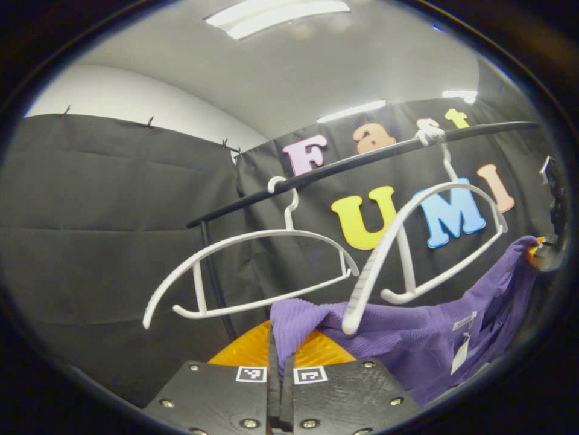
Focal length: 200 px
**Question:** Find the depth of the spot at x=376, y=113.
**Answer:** around 919 mm

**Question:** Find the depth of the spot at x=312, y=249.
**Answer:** around 891 mm

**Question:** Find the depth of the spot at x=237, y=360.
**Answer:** around 66 mm

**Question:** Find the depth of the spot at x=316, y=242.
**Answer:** around 887 mm

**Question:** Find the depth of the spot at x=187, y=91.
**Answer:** around 1475 mm

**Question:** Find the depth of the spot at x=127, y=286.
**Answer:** around 485 mm

